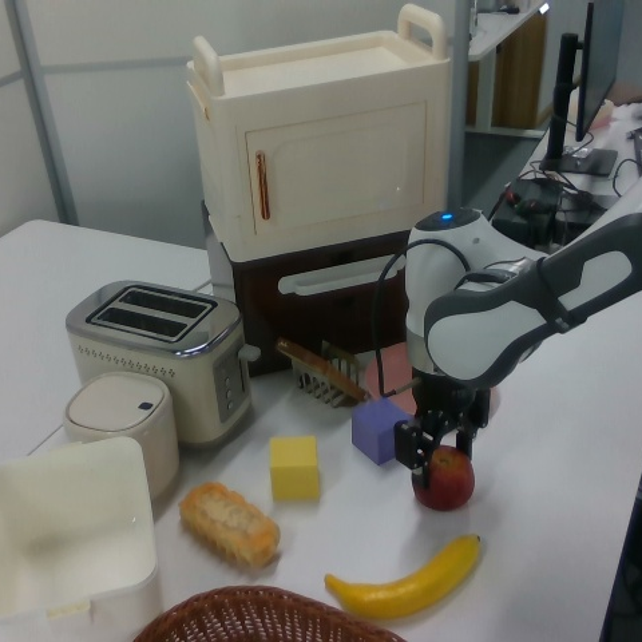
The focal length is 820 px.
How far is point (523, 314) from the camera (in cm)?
72.4
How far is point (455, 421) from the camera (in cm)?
100.2
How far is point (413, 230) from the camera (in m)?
0.873
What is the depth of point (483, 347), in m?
0.755
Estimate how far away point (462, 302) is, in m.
0.766
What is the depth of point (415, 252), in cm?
87.1
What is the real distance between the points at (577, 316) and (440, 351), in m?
0.134
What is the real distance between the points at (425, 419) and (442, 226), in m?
0.247
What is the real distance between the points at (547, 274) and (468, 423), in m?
0.351
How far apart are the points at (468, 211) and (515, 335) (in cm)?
18.0
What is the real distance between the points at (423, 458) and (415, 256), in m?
0.266
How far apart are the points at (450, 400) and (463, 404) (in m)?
0.020
